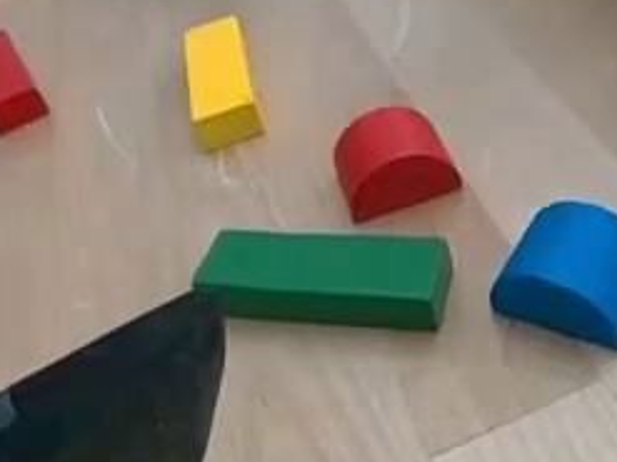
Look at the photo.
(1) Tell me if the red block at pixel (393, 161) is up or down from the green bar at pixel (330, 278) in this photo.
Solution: up
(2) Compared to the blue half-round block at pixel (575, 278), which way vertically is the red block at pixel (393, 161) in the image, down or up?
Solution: up
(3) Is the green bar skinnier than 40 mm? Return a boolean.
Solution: true
